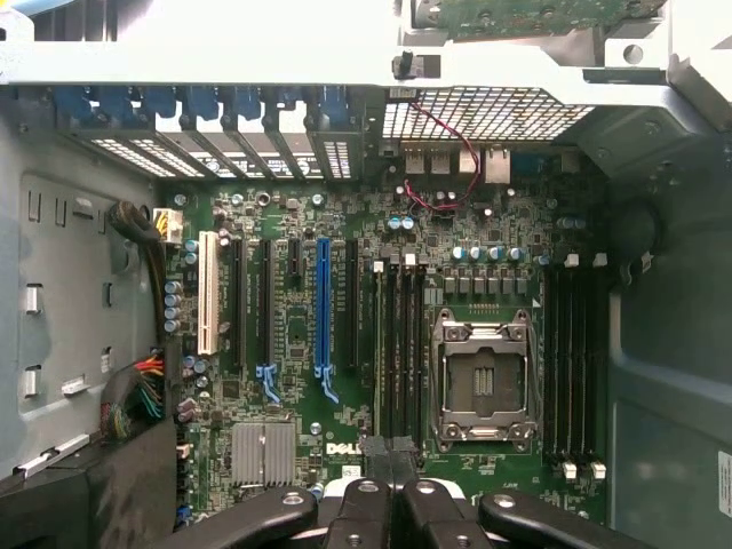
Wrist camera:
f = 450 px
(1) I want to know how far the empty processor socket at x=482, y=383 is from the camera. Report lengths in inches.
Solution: 12.8
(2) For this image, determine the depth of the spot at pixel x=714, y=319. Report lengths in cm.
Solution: 23.3
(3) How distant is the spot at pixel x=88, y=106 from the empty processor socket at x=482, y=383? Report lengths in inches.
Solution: 11.4
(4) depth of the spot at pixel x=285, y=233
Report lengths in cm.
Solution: 32.8
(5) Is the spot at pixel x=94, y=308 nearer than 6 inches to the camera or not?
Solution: nope
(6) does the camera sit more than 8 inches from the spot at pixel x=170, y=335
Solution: yep
